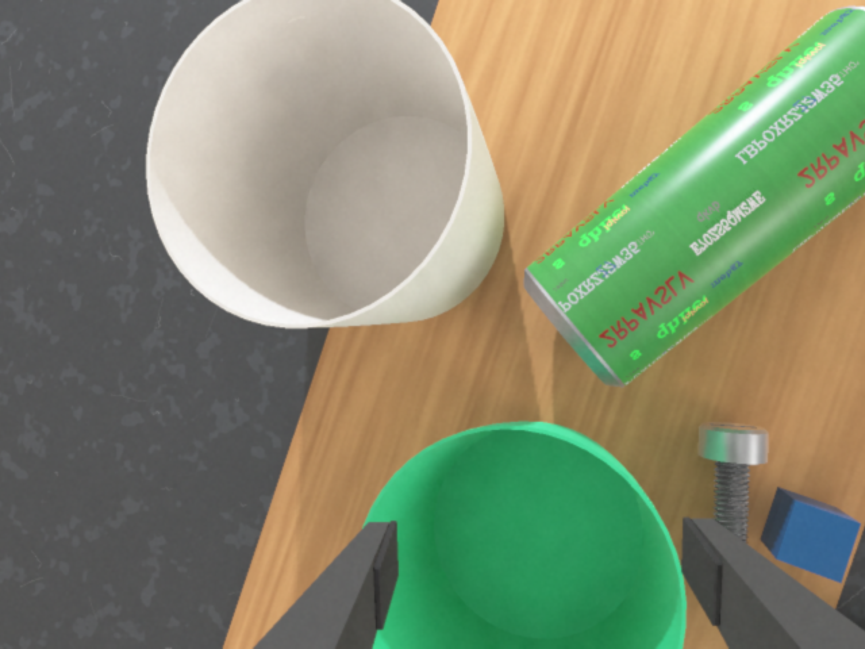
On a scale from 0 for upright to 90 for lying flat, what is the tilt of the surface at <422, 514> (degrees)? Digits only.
7
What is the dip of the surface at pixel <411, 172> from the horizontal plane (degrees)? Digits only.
0
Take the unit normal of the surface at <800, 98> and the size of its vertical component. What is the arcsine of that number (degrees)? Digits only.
72
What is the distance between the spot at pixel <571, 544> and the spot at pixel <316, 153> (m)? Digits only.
0.187
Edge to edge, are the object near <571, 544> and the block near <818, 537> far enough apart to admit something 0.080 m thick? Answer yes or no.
no
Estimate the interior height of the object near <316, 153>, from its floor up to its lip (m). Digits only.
0.080
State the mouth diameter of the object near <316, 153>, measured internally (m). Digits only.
0.096
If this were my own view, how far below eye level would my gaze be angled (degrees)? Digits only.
73
